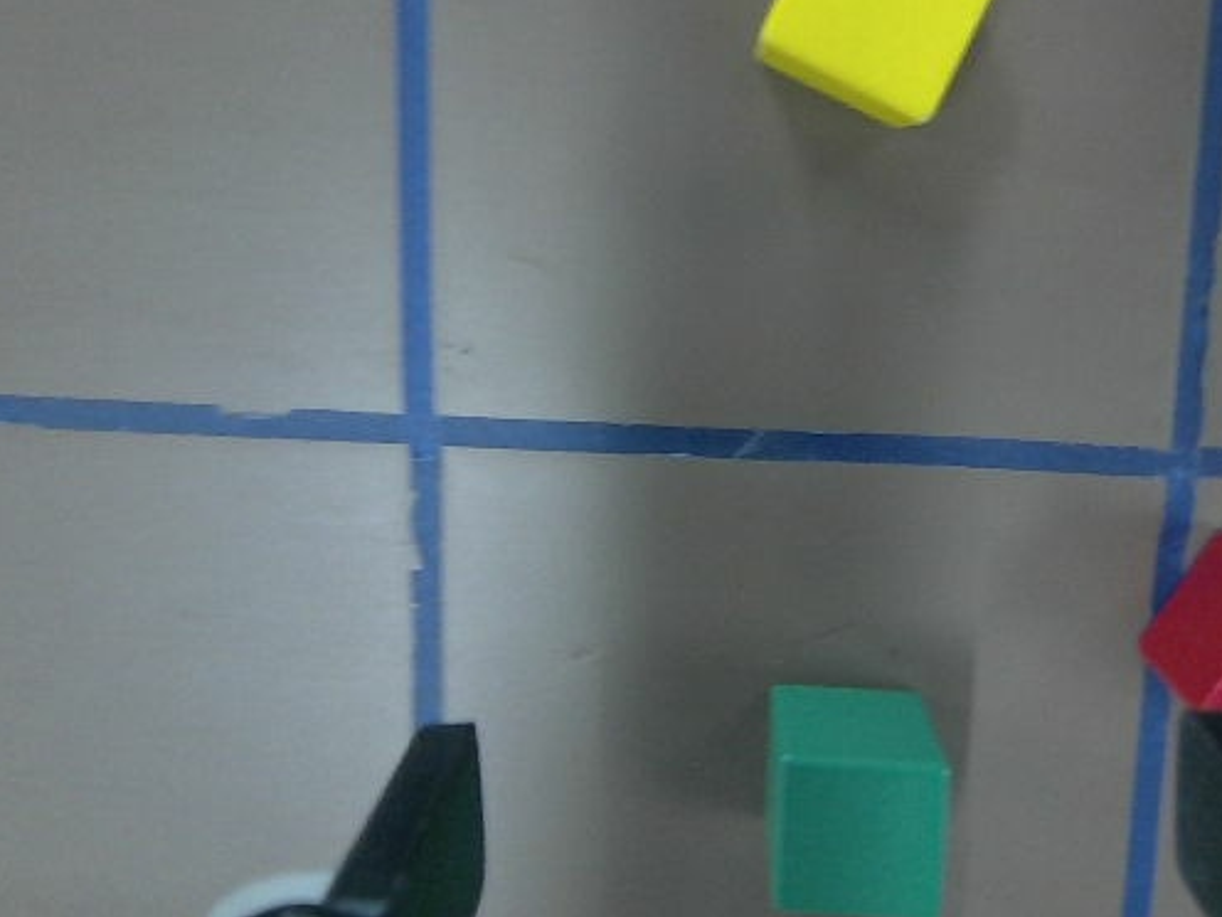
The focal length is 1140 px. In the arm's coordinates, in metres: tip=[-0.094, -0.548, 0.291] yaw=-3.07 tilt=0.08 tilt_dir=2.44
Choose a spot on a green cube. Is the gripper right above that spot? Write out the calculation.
Green cube: pixel (858, 770)
Going straight down, the gripper lands at: (727, 385)
Gap right in the image ≈ 0.035 m
Gap up in the image ≈ -0.104 m
Image right, in the arm's axes = (cos(yaw), sin(yaw)) = (cos(-3.07), sin(-3.07)) = (-0.997, -0.072)
Image up, in the arm's axes = (-sin(yaw), cos(yaw)) = (0.072, -0.997)
Move = gap right · image right + gap up · image up = 0.035 · (-0.997, -0.072) + (-0.104) · (0.072, -0.997) = (-0.042, 0.101) m
New position = tip + move = (-0.094, -0.548) + (-0.042, 0.101) = (-0.136, -0.447) m
Distance to move = √((-0.042)² + 0.101²) = 0.109 m
Lined up (within 0.02 m)? 0.109 ≥ 0.02, so no
